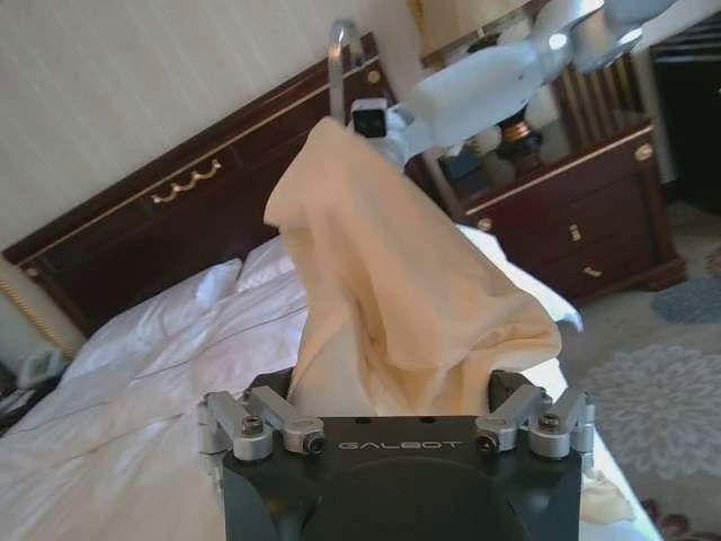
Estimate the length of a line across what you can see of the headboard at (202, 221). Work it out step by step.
True size ≈ 52.1 cm
Edges: (163, 156), (225, 259)
Apparent size = √((225 - 163)² + (259 - 156)²) = 120 px
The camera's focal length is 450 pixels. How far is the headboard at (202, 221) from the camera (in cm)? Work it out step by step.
Depth = focal length · true size / apparent size = 450 · 52.1 / 120 = 195.4 cm
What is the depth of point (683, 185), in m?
1.945
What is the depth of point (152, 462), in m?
0.968
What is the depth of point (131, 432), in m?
1.126
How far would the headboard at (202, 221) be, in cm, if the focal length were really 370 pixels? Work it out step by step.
Depth = focal length · true size / apparent size = 370 · 52.1 / 120 = 160.6 cm
